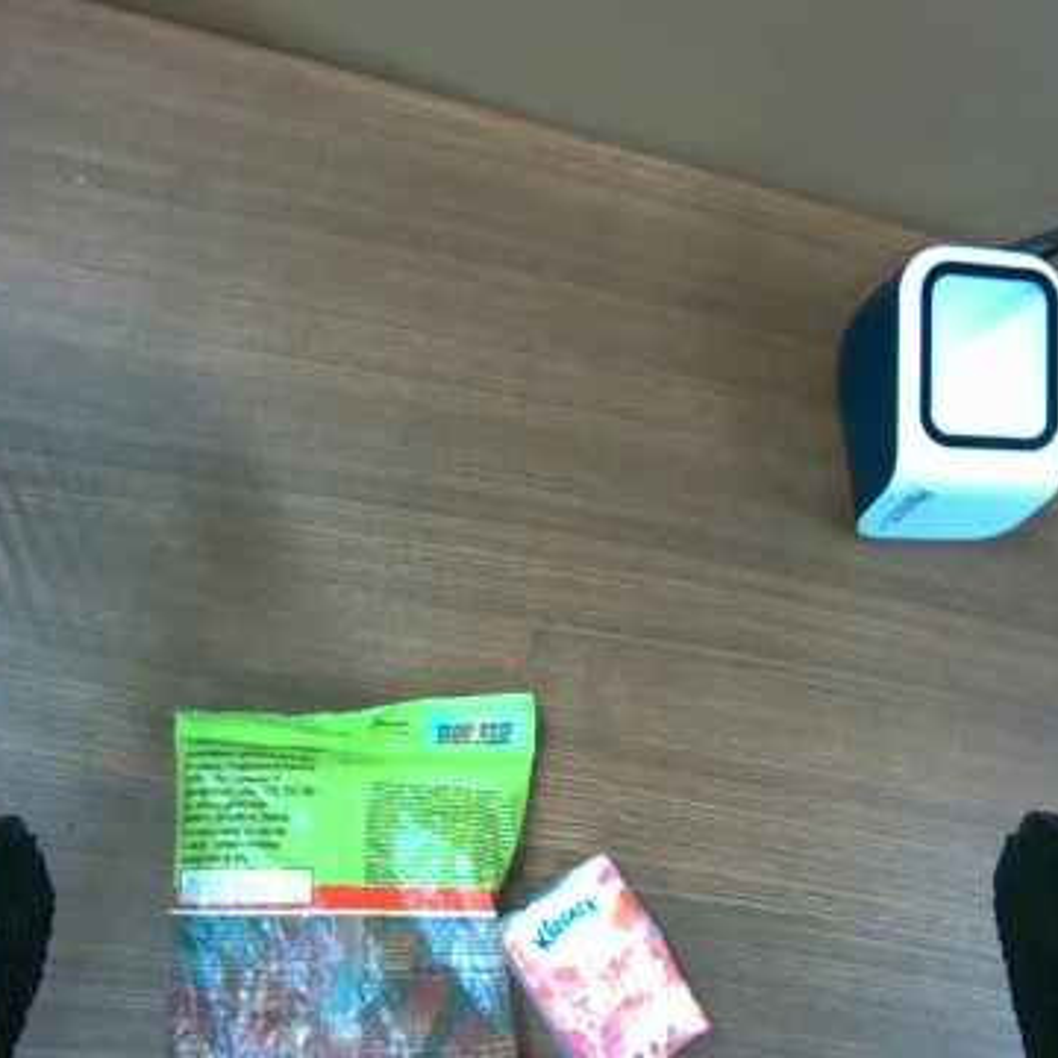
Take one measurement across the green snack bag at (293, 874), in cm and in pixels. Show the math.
True span ≈ 12.2 cm
Opposite edges: (174, 874), (504, 874)
Span in the image = 504 - 174 = 330 px
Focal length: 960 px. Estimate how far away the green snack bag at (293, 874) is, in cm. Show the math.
Depth = focal length · true span / span in the image = 960 · 12.2 / 330 = 35.5 cm
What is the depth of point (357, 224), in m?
0.48
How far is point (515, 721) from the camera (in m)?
0.39
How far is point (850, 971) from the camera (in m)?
0.40
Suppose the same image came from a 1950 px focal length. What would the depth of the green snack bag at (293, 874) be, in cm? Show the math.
Depth = focal length · true span / span in the image = 1950 · 12.2 / 330 = 72.1 cm
